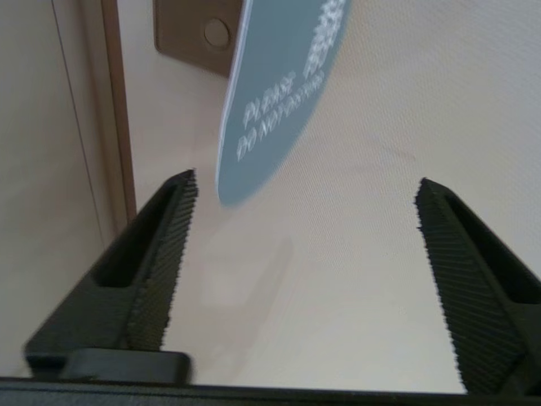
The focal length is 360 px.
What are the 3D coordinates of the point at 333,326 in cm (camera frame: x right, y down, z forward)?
(5.5, 10.9, 32.2)

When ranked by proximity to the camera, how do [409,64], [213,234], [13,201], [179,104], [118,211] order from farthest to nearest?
[118,211], [13,201], [213,234], [179,104], [409,64]

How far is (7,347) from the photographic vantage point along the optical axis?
29.54 inches

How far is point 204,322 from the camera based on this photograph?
0.418 metres

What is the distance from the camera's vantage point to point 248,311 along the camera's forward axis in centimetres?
35.9

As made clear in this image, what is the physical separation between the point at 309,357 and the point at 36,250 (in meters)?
0.576

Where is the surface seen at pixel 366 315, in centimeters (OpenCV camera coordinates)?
(7.7, 9.1, 29.4)

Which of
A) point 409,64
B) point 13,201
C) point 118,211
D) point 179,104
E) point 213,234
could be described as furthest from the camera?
point 118,211

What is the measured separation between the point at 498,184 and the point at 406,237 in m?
0.059

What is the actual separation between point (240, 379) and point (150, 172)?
0.333 m

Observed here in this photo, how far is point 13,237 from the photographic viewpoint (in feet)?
2.065

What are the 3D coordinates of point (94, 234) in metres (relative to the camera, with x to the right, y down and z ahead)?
(-0.388, 0.069, 0.800)

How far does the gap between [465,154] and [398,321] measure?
0.523 ft

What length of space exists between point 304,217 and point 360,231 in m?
0.038

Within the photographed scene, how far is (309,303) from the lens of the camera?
0.310 m

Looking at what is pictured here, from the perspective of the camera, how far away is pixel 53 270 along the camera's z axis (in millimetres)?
748

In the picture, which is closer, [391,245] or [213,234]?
[391,245]

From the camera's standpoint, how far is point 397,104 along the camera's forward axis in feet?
0.566

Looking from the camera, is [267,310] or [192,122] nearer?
[192,122]

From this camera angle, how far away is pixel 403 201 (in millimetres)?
207

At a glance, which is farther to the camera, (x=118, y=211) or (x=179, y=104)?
(x=118, y=211)

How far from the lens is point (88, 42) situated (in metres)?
0.559

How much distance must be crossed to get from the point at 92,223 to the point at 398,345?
67.9 cm
